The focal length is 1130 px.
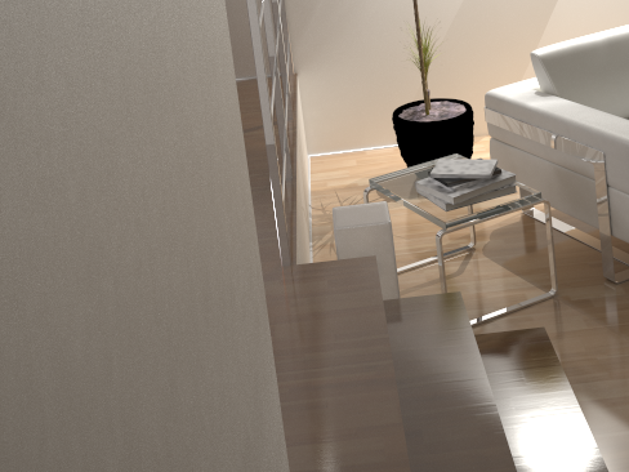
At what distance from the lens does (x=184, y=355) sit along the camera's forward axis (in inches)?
49.4

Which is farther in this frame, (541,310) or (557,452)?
(541,310)

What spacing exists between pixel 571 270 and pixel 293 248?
4.01ft

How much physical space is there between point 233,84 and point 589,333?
2.22 metres

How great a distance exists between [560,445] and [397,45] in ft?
9.65

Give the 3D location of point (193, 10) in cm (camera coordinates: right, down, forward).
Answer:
(-18, -32, 161)

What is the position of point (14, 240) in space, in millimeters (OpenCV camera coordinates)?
(-172, 2, 664)

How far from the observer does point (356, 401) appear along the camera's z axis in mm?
2905

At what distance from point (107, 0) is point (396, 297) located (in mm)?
2982

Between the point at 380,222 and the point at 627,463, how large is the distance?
3.34 feet

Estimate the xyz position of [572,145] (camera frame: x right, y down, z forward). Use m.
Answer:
(0.95, -0.33, 4.23)

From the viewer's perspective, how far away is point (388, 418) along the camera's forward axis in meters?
2.82

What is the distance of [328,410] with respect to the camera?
2.88 metres

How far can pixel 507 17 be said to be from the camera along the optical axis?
5669 millimetres

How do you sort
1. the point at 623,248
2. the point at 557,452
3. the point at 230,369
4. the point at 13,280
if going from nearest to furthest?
the point at 13,280 → the point at 230,369 → the point at 557,452 → the point at 623,248

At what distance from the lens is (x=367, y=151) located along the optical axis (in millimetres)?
5908

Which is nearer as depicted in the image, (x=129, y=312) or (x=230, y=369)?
(x=129, y=312)

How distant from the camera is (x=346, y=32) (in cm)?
569

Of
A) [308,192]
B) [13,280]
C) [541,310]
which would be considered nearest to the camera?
[13,280]

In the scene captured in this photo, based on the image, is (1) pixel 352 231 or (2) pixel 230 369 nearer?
(2) pixel 230 369

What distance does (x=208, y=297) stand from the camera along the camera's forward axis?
148 centimetres

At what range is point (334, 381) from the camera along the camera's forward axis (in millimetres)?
3002

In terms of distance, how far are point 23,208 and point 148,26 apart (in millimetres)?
552
